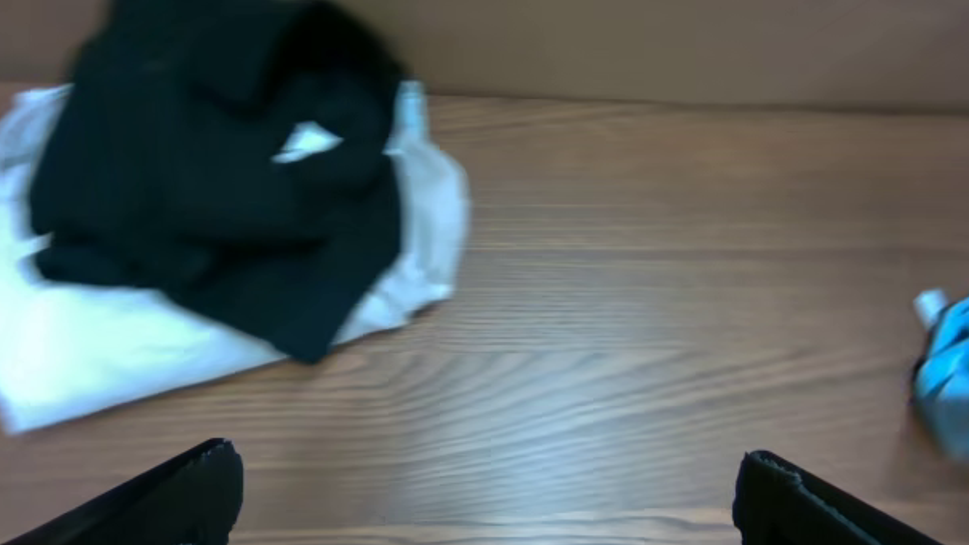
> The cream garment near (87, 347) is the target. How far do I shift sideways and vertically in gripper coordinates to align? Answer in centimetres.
left by 24.4; down by 9.7
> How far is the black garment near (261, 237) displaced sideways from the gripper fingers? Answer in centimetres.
left by 13.2
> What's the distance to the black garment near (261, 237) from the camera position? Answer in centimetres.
29.6
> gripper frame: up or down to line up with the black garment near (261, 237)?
down
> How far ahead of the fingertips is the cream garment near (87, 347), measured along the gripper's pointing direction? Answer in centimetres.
19.0
